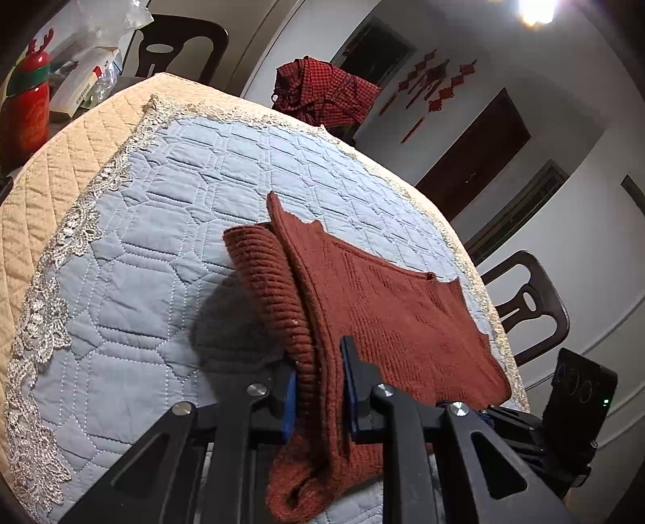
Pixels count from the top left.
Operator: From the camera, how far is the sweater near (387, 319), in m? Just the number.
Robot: 0.203
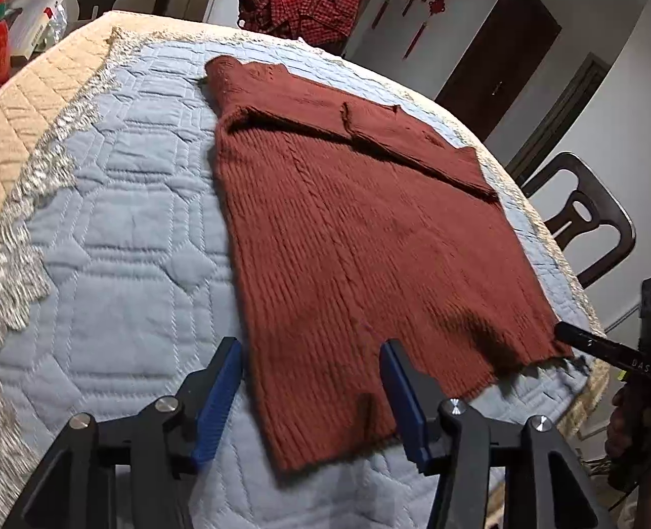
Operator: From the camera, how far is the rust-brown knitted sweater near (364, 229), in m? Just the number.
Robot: 0.196
